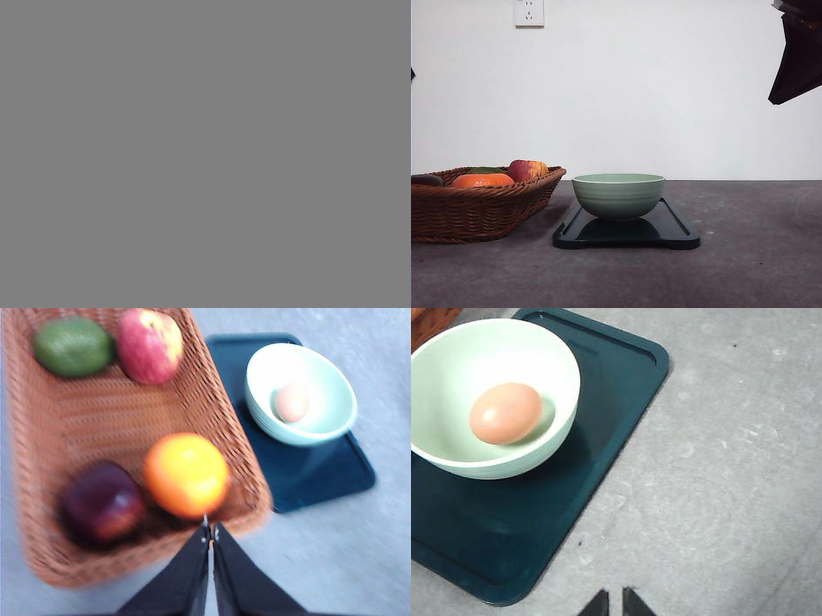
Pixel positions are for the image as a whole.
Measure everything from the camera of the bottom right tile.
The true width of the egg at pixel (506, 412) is 5.3 centimetres.
